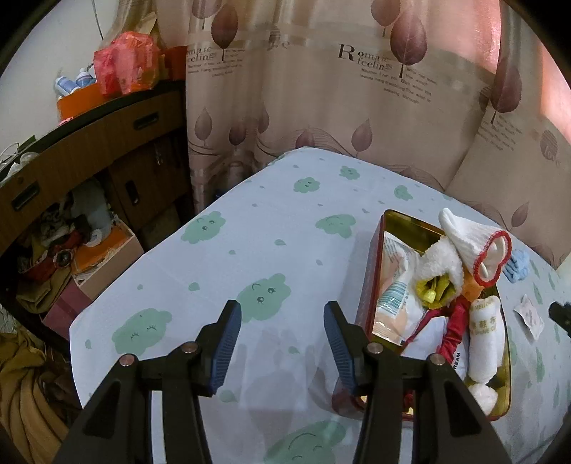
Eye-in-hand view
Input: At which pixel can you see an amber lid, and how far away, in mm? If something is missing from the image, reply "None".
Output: None
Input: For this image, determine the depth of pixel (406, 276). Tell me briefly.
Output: I'd say 181 mm.
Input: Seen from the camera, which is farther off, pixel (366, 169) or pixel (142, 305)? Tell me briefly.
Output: Pixel (366, 169), it's more distant.
